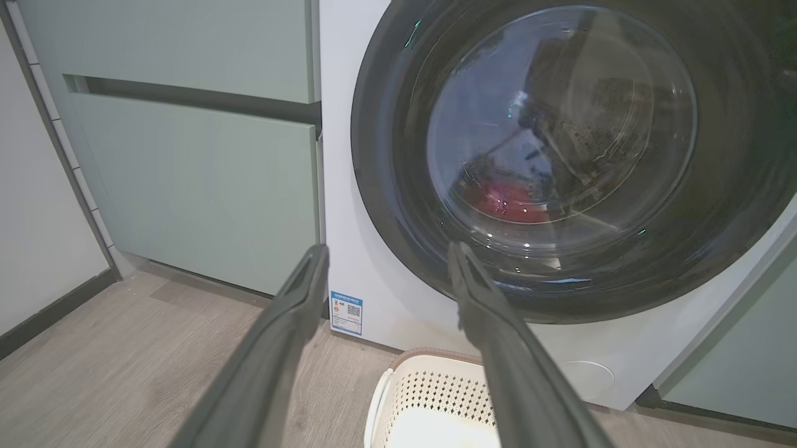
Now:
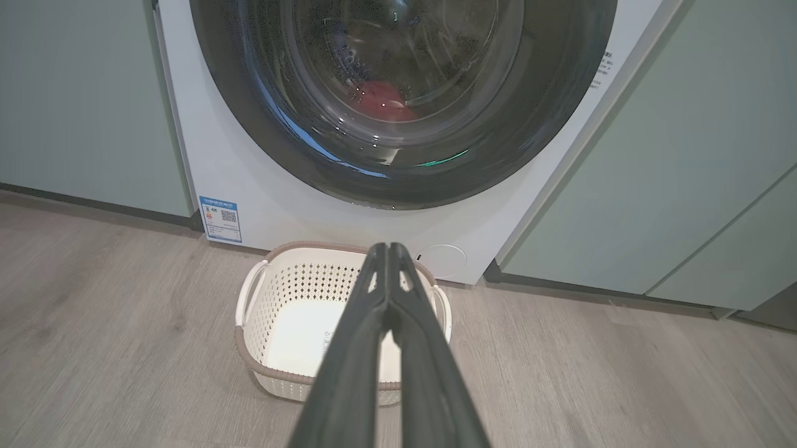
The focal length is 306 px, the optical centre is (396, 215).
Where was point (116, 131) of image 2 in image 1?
[272, 233]
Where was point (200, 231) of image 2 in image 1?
[324, 318]
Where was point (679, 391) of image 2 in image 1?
out of view
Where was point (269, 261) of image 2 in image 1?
[394, 369]
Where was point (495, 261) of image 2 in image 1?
[653, 386]
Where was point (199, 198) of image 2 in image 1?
[330, 292]
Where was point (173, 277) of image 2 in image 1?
[298, 365]
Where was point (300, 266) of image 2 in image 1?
[421, 373]
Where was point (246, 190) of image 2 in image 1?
[373, 288]
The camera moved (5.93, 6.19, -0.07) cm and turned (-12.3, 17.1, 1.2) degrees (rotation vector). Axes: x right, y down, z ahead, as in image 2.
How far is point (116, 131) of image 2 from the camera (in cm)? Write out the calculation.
Same point in image 1: (272, 233)
Lens distortion: too large to triangulate
Depth by eye ~ 47.1 cm
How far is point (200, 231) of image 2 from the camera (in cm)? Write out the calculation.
Same point in image 1: (324, 318)
Lens distortion: small
With the camera's turn undone = (324, 318) rotated by (12.3, -17.1, -1.2) degrees = (225, 259)
Disparity in y = 259 - 231 = 28 px
Pixels from centre = 259 - 215 = 44 px
Depth = (focal length * move down - pixels from centre * move ahead) / disparity = (306 * 6.19 - 44 * (-0.07)) / 28 = (1894.14 - (-3.08)) / 28 = 1897.22 / 28 = 67.8 cm
